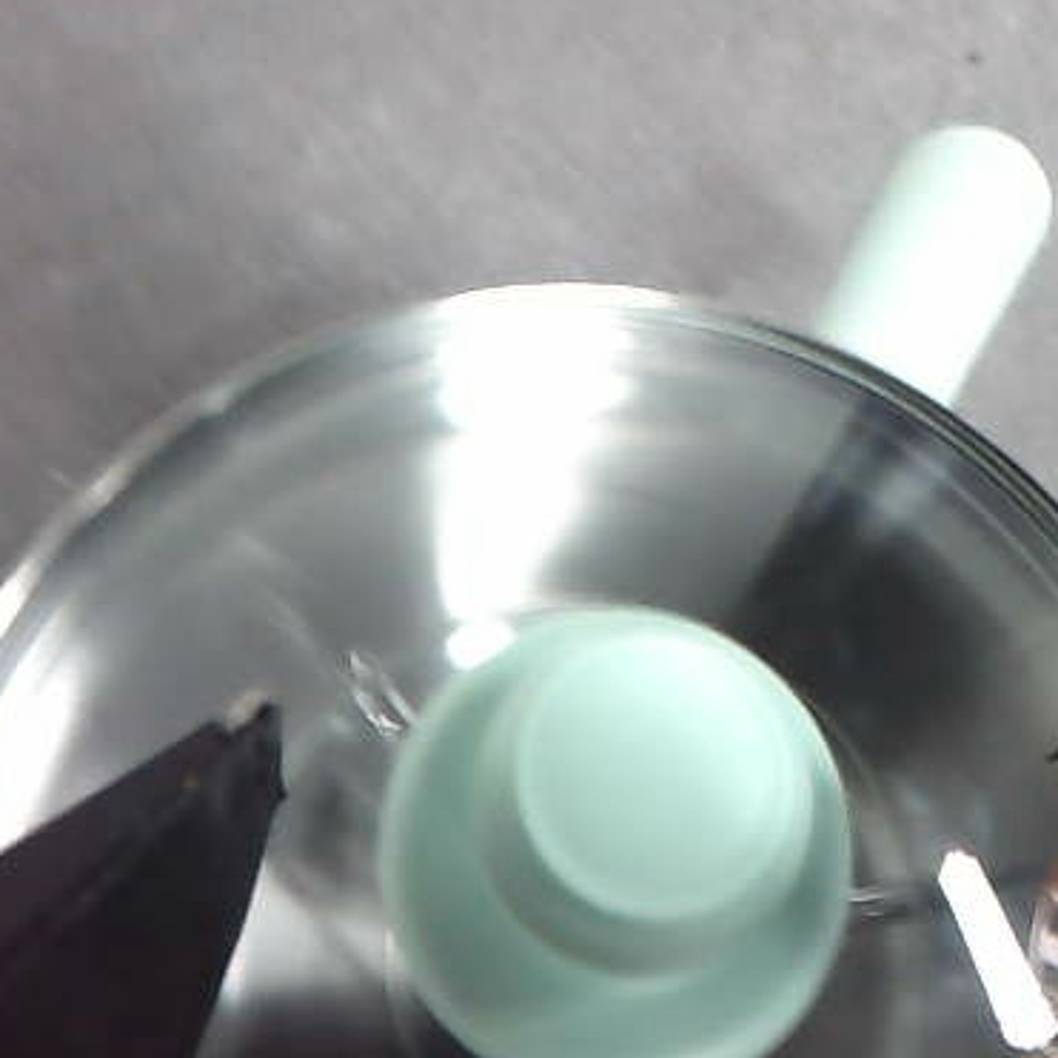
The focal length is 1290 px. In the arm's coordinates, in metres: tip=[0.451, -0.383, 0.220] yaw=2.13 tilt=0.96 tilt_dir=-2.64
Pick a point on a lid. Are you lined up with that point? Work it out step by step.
Lid: at (335, 534)
Going straight down, the gripper lands at: (687, 734)
Error right in the picture ≈ -0.045 m
Error up in the picture ≈ 0.043 m
Picture right, in the arm's axes = (cos(yaw), sin(yaw)) = (cos(2.13), sin(2.13)) = (-0.531, 0.848)
Picture up, in the arm's axes = (-sin(yaw), cos(yaw)) = (-0.848, -0.531)
Move = error right × picture right + error up × picture up = -0.045 × (-0.531, 0.848) + 0.043 × (-0.848, -0.531) = (-0.013, -0.061) m
Target = tip + move = (0.451, -0.383) + (-0.013, -0.061) = (0.438, -0.444) m
Distance to move = √((-0.013)² + (-0.061)²) = 0.062 m
Lined up (within 0.02 m)? 0.062 ≥ 0.02, so no
